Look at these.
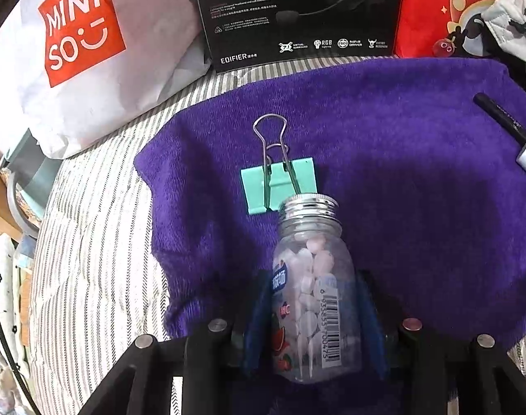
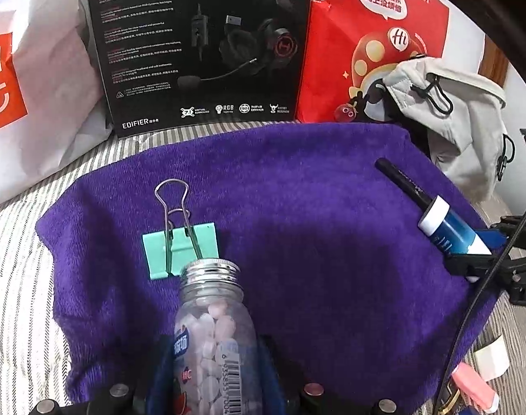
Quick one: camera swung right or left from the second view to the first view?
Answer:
left
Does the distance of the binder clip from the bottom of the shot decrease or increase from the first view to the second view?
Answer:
decrease
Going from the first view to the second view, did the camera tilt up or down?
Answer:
up
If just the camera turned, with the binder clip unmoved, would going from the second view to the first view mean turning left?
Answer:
yes
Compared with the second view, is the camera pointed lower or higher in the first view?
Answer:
lower
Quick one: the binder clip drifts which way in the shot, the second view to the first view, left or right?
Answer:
right
